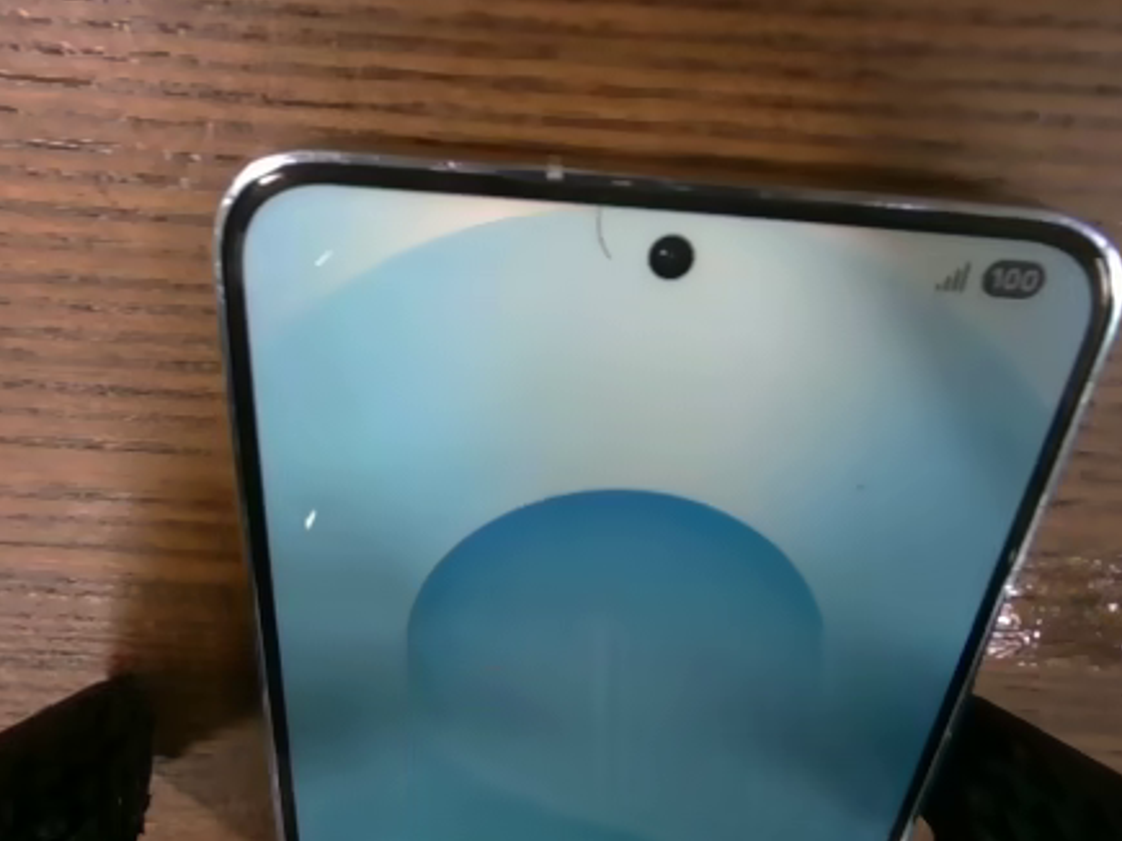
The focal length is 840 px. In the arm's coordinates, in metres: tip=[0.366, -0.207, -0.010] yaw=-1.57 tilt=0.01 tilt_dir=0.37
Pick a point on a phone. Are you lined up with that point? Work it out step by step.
Phone: at (664, 563)
Where the gripper would land: (539, 731)
Offset right in the picture ~ 0.011 m
Offset up in the picture ~ 0.028 m
Picture right, in the arm's axes = (cos(yaw), sin(yaw)) = (cos(-1.57), sin(-1.57)) = (0.001, -1.000)
Picture up, in the arm's axes = (-sin(yaw), cos(yaw)) = (1.000, 0.001)
Move = offset right * picture right + offset up * picture up = 0.011 * (0.001, -1.000) + 0.028 * (1.000, 0.001) = (0.028, -0.011) m
New position = tip + move = (0.366, -0.207) + (0.028, -0.011) = (0.394, -0.218) m
Length of the move = sqrt(0.028**2 + (-0.011)**2) = 0.030 m
Lined up (within 0.02 m)? 0.030 >= 0.02, so no
